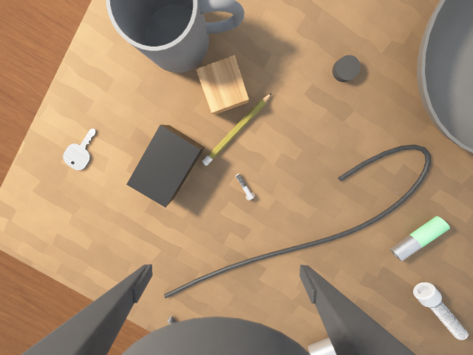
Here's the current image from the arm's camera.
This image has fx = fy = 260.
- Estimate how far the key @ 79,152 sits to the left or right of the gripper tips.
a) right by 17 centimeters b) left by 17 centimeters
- b)
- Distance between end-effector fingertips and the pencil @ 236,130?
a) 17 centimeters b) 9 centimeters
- a)
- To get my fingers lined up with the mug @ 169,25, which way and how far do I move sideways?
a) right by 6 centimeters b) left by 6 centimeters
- b)
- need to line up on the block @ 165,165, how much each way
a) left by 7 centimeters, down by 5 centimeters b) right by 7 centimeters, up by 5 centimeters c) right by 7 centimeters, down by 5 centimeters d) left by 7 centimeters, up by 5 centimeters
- d)
